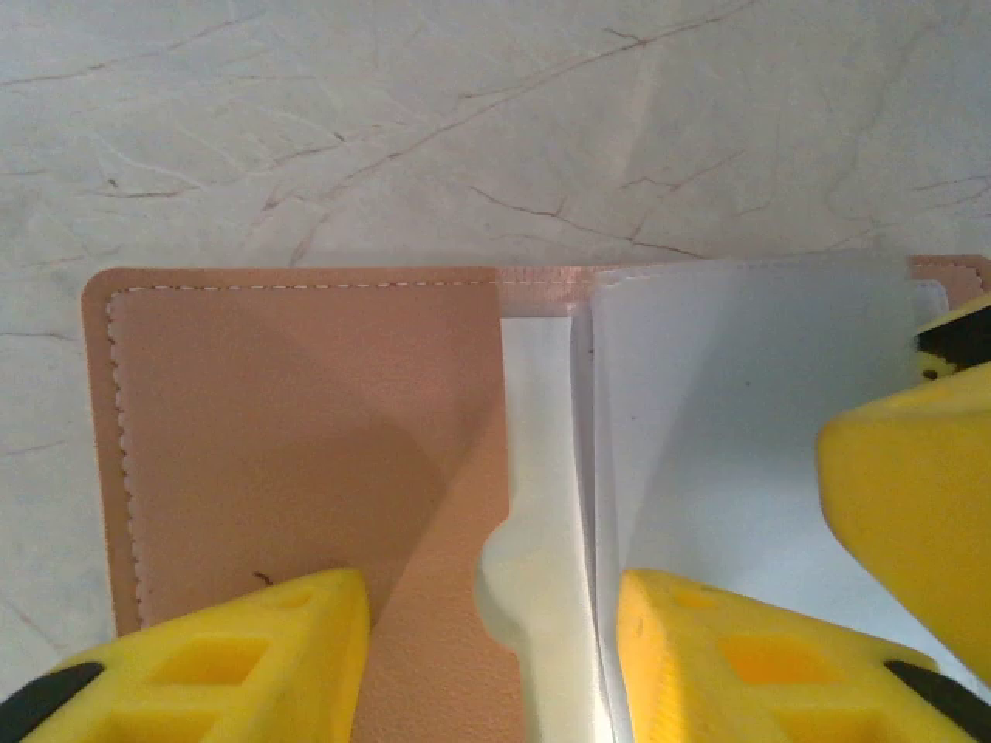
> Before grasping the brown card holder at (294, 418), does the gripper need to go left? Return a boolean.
True
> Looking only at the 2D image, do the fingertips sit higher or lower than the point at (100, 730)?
Higher
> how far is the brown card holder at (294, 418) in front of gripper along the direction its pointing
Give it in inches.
Approximately 0.5 in
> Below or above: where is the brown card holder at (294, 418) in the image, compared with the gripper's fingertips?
Above
